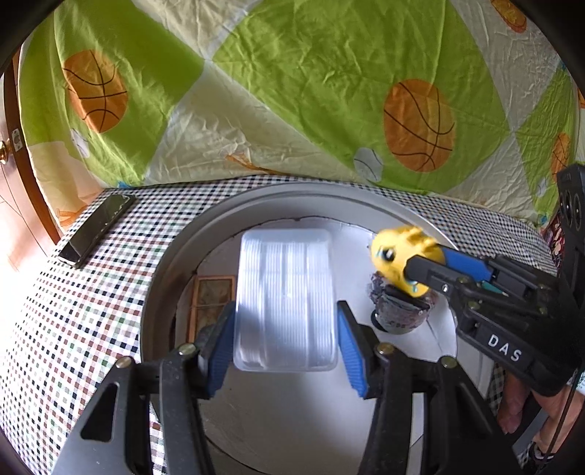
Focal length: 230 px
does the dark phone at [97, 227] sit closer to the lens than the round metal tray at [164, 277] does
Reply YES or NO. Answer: NO.
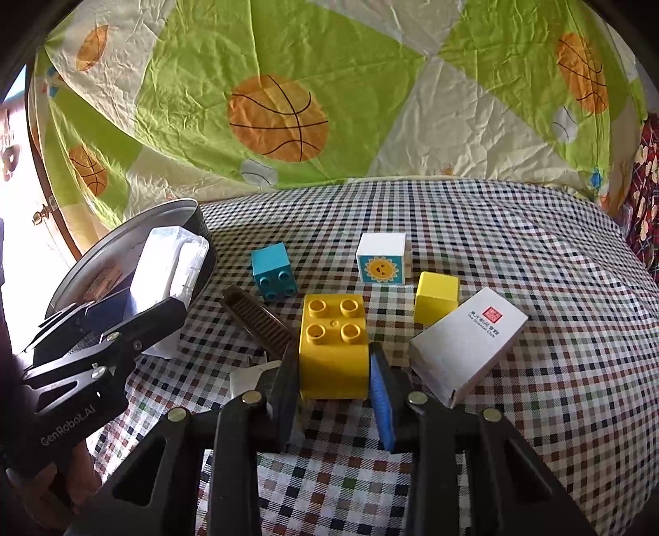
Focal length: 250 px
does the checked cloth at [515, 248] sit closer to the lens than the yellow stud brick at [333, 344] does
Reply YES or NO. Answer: NO.
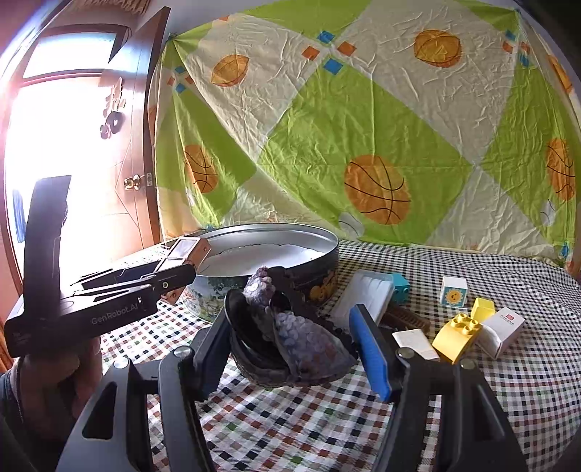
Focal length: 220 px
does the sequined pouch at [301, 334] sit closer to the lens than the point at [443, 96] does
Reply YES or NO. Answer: YES.
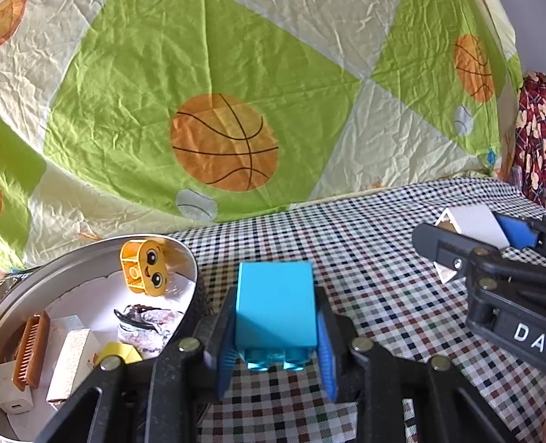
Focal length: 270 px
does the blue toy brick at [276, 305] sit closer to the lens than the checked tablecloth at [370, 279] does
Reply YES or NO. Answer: YES.
